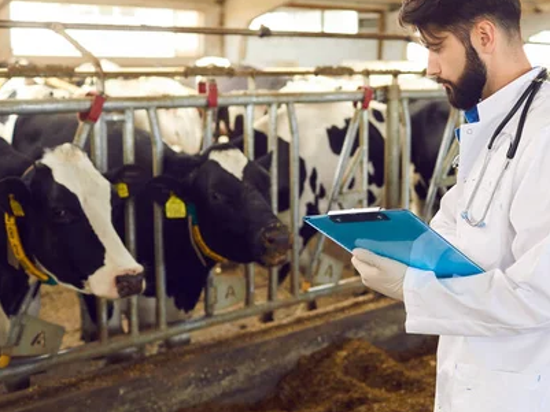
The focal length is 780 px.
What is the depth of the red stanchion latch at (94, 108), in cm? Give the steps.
Opposite edges: (100, 93), (86, 122)
Real size ≈ 13.4 cm
Size in the image = √((100 - 86)² + (122 - 93)²) = 32 px
Depth = focal length · real size / size in the image = 780 · 13.4 / 32 = 326.6 cm
